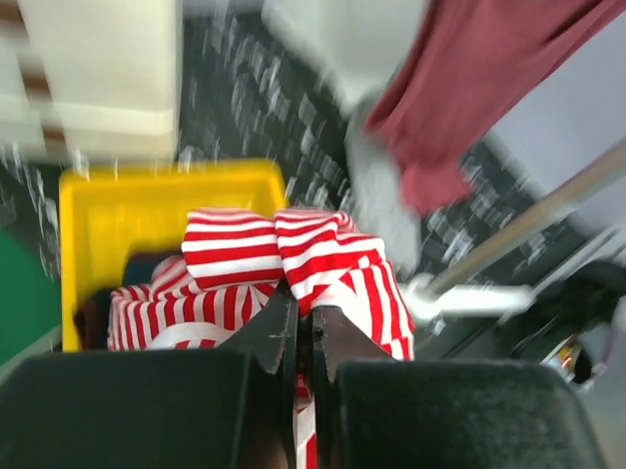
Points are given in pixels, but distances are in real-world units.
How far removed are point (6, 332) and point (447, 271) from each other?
48.4 centimetres

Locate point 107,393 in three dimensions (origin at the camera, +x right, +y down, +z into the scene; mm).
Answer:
(-17, 13, 31)

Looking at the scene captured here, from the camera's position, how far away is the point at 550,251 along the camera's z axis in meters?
0.697

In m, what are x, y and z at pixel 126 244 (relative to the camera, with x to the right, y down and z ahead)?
(-0.230, 0.013, 0.477)

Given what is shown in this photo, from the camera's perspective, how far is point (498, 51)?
41.0cm

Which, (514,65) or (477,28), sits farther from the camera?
(514,65)

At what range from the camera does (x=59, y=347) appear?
0.398 meters

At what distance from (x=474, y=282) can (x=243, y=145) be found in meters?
0.422

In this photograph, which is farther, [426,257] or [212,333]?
[426,257]

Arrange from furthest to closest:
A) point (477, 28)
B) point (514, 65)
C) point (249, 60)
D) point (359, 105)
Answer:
point (249, 60) > point (359, 105) > point (514, 65) > point (477, 28)

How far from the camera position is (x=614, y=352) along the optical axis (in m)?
0.622

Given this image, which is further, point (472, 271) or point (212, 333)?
point (472, 271)

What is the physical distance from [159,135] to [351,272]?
0.437 meters

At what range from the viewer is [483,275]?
24.48 inches

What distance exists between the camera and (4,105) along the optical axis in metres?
0.418

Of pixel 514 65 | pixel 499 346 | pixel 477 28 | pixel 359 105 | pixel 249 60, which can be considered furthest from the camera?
pixel 249 60

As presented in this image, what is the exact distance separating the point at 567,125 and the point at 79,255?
0.852 m

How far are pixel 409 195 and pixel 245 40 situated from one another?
424 millimetres

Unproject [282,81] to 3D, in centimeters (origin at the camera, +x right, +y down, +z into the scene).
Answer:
(-5.6, -27.6, 70.1)

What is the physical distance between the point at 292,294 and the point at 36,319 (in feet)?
1.341

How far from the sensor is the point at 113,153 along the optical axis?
50.2 cm

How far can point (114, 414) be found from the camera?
1.19 inches

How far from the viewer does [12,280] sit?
41.3cm
